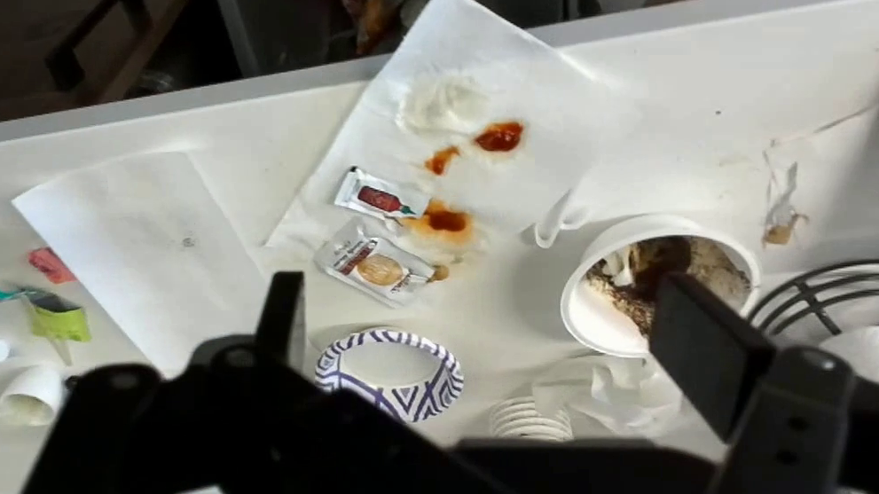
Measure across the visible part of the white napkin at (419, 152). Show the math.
Real size ~ 17.9 cm
Endpoints: (353, 109), (530, 224)
Apparent size = sqrt((530 - 353)**2 + (224 - 109)**2) = 211 px
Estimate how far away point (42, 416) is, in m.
0.75
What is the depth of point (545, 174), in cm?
51.6
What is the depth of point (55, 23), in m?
0.80
